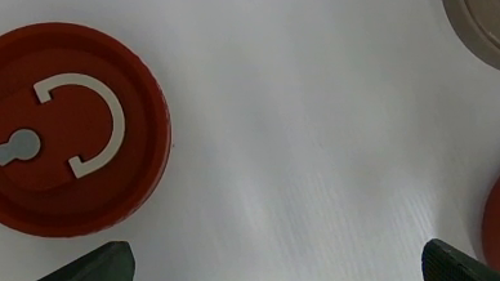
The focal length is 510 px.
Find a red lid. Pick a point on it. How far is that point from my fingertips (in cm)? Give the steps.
Where the fingertips would meet: pixel (272, 254), depth: about 14.9 cm
Red lid: pixel (58, 124), depth: about 26.5 cm
Forward = object depth - fingertip depth = 26.5 - 14.9 = 11.6 cm
Right of the fingertips: about -11.2 cm
Down from the fingertips: about -5.3 cm
Distance = sqrt(forward^2 + right^2 + down^2) = sqrt(11.6^2 + (-11.2)^2 + (-5.3)^2) = 17.0 cm
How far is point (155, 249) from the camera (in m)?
0.28
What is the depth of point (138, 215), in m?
0.28
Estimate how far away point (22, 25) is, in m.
0.28
